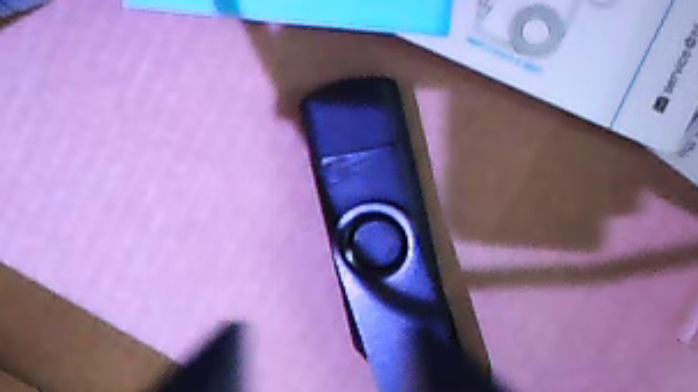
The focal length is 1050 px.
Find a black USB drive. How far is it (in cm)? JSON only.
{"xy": [358, 139], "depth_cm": 18.8}
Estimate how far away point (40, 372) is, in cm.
22.0
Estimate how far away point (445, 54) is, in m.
0.197
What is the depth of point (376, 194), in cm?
18.6
